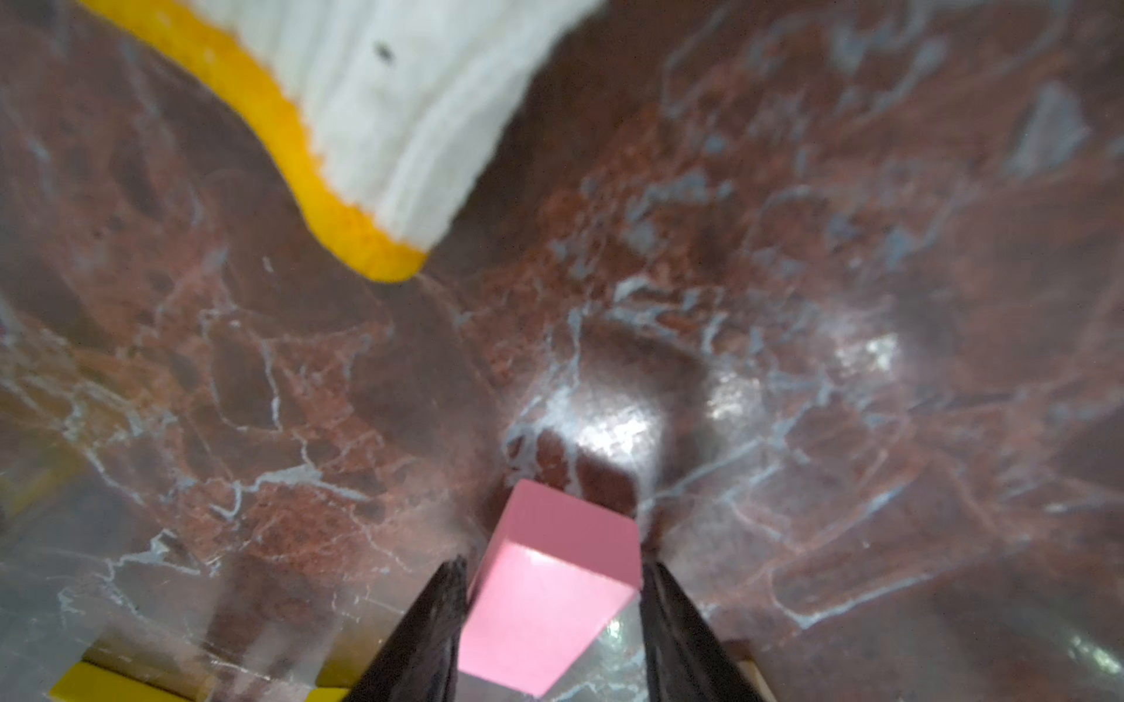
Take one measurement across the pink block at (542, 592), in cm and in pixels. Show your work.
Physical size ≈ 3.0 cm
Edge pixels: (480, 569), (611, 619)
Size in the image = sqrt((611 - 480)^2 + (619 - 569)^2) = 140 px
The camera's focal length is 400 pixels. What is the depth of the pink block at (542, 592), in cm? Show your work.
Depth = focal length * physical size / size in the image = 400 * 3.0 / 140 = 8.6 cm
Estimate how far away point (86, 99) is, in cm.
6.0
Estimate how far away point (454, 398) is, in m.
0.080
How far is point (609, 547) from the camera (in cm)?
8.3
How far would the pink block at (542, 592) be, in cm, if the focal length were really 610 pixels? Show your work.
Depth = focal length * physical size / size in the image = 610 * 3.0 / 140 = 13.1 cm
